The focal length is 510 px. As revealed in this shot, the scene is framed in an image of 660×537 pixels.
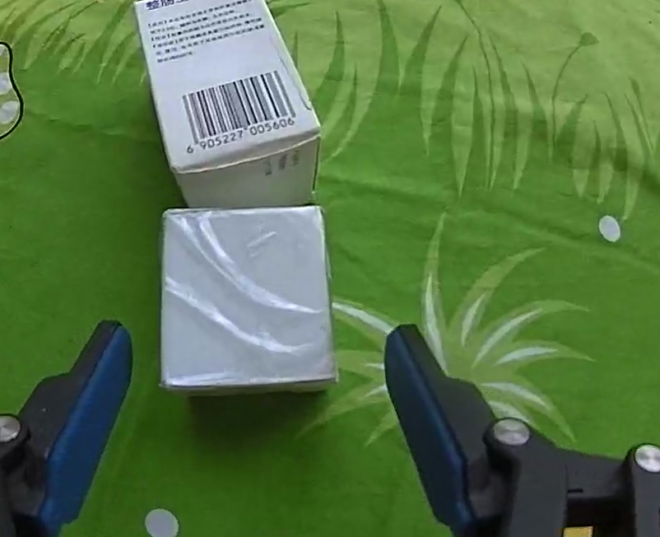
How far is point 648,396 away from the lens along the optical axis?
0.149m

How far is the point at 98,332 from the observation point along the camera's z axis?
10.5 centimetres

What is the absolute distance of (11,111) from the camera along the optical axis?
6.25 inches

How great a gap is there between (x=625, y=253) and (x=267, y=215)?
0.132 m

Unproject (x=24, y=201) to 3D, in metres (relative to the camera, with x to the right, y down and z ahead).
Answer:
(-0.104, -0.021, 0.149)

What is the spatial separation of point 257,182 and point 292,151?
13 mm

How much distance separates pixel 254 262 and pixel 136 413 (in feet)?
0.198

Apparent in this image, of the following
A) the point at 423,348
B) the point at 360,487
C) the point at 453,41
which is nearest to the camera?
the point at 423,348

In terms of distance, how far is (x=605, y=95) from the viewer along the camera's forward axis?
18.6 centimetres

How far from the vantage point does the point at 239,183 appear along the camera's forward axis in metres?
0.125

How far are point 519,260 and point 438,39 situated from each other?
95 millimetres

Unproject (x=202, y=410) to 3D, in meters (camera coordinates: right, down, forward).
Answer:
(-0.035, 0.041, 0.137)

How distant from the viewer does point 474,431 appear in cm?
8.5

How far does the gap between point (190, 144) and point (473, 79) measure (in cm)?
11.7

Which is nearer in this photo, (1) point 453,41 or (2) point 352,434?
(2) point 352,434

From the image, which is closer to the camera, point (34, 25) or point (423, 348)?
point (423, 348)

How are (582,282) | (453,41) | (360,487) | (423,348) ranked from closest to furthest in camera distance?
(423,348)
(360,487)
(582,282)
(453,41)

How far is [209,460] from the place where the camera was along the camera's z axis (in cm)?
13.3

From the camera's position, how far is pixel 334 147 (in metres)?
0.166

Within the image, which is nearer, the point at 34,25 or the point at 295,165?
the point at 295,165

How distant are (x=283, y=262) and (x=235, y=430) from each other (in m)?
0.053

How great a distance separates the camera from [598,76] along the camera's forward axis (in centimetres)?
18.9

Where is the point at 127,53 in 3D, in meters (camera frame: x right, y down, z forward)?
(-0.077, -0.083, 0.172)
